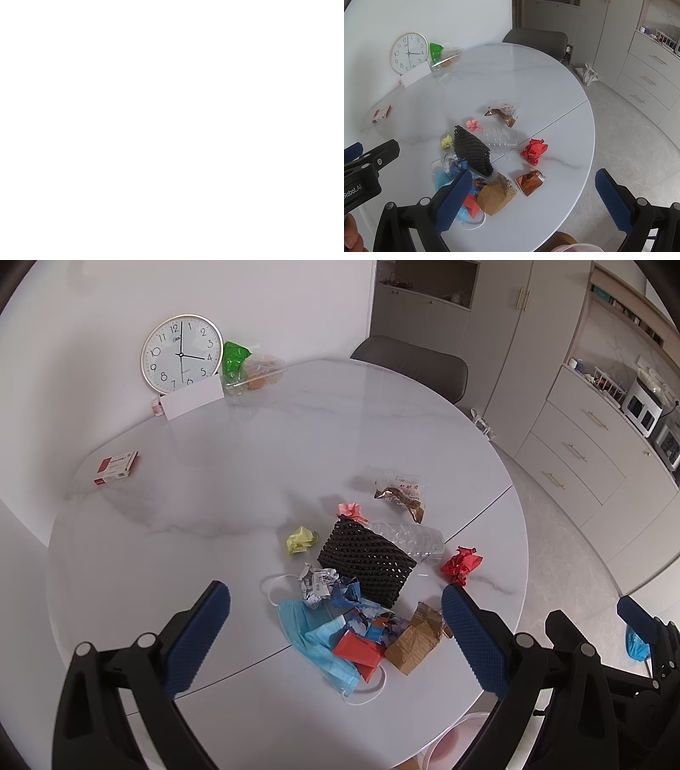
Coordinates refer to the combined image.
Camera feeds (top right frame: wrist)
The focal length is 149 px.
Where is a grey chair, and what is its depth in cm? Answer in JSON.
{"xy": [535, 38], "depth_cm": 88.3}
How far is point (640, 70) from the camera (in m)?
1.309
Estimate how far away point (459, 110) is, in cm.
49.4
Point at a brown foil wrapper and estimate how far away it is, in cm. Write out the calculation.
Pixel: (529, 181)
Edge pixels: (520, 189), (540, 172)
Size in the image = √((540 − 520)² + (189 − 172)²) = 26 px
Actual size ≈ 6.5 cm
Distance = focal length × actual size / size in the image = 149 × 6.5 / 26 = 37.2 cm
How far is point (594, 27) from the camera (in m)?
1.454
